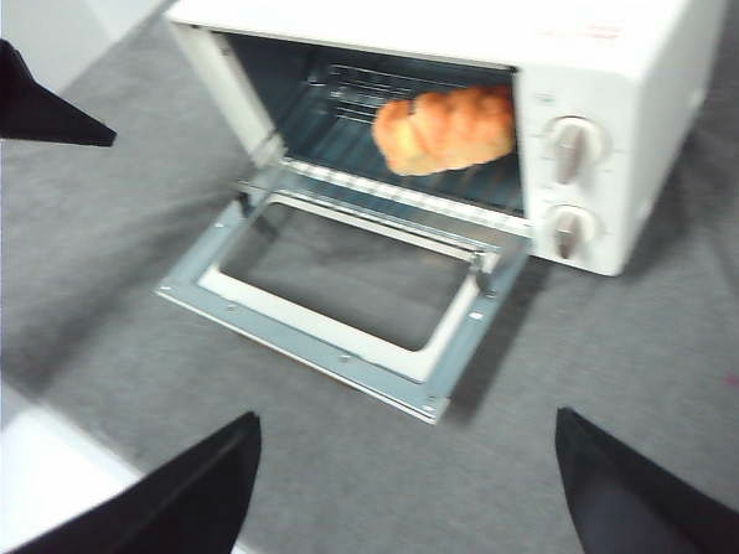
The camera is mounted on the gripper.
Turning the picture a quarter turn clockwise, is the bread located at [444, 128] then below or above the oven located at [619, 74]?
Above

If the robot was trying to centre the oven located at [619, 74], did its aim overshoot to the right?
No

